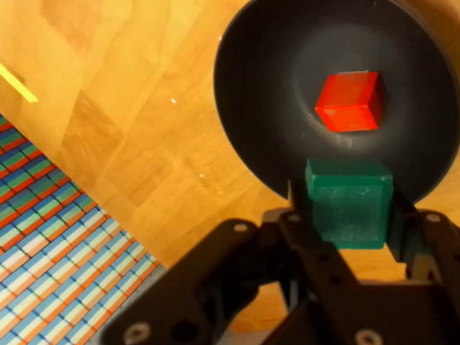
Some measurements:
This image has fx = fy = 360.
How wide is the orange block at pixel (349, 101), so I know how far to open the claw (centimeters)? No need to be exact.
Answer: To grasp the orange block at pixel (349, 101), the gripper must open about 5 centimeters.
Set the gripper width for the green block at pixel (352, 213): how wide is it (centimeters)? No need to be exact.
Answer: The span of the green block at pixel (352, 213) from edge to edge is 3 centimeters.
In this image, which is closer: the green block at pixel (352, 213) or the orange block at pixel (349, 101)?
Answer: The green block at pixel (352, 213) and the orange block at pixel (349, 101) differ in depth, and the closer of them is the green block.
